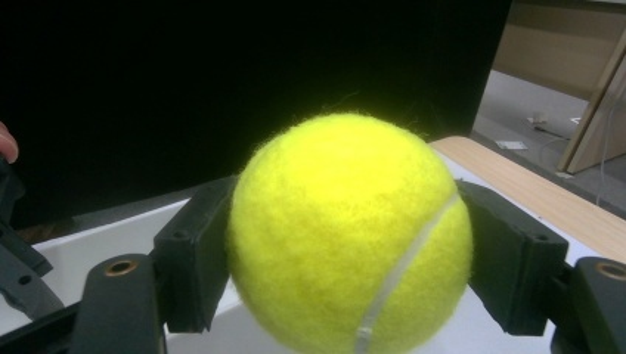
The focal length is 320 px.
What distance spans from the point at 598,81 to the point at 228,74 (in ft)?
4.831

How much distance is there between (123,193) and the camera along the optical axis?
1.178 meters

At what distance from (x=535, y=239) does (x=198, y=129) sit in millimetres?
1155

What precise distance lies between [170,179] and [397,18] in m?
1.015

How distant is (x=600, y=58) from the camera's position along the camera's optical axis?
1299 millimetres

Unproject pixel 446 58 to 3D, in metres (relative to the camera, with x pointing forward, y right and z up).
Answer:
(1.243, 0.522, 0.461)

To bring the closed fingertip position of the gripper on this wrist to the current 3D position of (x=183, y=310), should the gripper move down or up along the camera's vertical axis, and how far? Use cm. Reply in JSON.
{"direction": "down", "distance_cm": 2.1}

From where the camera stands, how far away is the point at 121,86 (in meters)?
0.953

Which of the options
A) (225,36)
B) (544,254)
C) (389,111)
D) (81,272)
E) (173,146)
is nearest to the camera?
(544,254)

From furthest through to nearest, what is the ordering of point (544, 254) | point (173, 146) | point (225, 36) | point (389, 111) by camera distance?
1. point (389, 111)
2. point (173, 146)
3. point (225, 36)
4. point (544, 254)

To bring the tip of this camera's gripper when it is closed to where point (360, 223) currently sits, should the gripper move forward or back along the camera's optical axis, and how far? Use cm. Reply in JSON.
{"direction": "back", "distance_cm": 4.6}

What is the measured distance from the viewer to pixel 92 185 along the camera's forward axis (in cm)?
111.4

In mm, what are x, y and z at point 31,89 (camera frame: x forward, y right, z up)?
(890, -783, 244)

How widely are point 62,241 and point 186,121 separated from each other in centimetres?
96.3

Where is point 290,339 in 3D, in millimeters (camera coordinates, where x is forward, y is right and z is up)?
(74, -5, -38)

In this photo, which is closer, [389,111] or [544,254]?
[544,254]

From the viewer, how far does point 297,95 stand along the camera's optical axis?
1.173m

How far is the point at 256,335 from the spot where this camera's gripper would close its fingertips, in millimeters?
106

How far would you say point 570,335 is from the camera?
62 mm

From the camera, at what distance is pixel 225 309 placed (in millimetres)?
150

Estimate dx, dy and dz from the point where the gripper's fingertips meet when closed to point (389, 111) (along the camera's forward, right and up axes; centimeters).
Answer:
(126.0, 31.9, 28.6)

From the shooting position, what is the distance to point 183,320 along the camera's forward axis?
2.68 inches

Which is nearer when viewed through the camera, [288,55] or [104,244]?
[104,244]

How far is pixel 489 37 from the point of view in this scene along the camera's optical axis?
1132 mm

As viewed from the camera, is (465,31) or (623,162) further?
(623,162)

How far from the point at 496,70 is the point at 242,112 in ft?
4.726
